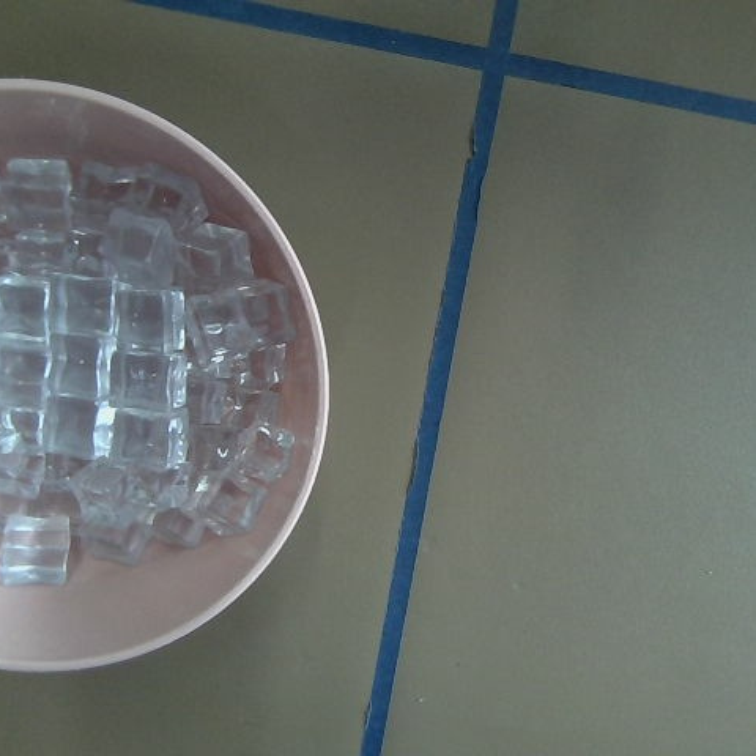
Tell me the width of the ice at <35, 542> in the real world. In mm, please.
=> about 26 mm
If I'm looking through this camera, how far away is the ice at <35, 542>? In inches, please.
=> about 11.7 in
